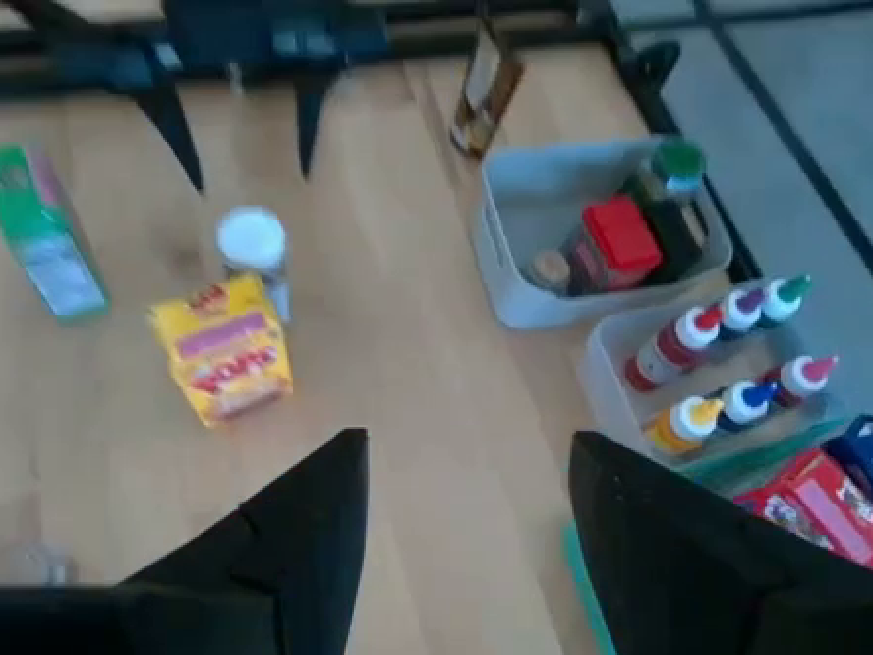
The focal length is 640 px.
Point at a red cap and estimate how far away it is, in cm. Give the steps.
Pixel: (618, 227)
Opposite edges: (603, 203), (640, 268)
Size in pixels = √((640 - 603)² + (268 - 203)²) = 75 px
Physical size ≈ 6.3 cm
Depth = focal length × physical size / size in pixels = 640 × 6.3 / 75 = 53.8 cm
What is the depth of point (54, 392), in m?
0.478
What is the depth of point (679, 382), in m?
0.555
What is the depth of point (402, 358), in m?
0.531
